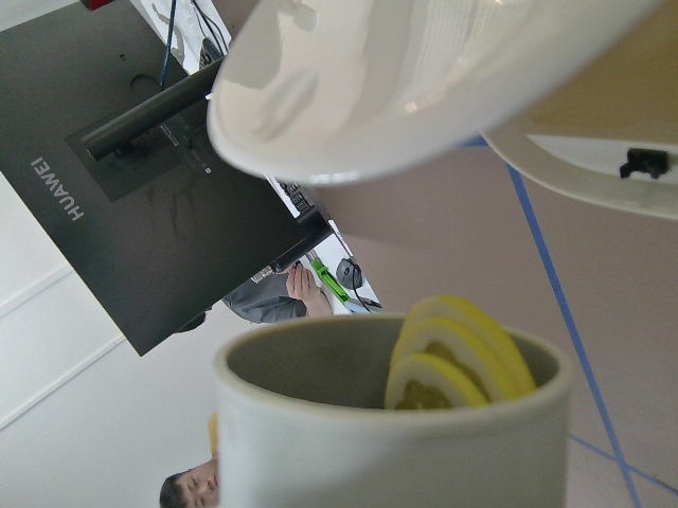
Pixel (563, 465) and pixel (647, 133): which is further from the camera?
Pixel (647, 133).
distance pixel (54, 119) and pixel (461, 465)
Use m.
0.859 metres.
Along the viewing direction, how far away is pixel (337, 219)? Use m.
0.755 metres.
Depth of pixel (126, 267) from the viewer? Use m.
0.726 metres.
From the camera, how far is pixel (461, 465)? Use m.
0.084 metres.
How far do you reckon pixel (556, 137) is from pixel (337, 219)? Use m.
0.588 metres.
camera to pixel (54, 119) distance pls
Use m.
0.763 metres.
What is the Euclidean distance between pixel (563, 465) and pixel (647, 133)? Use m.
0.101 metres.
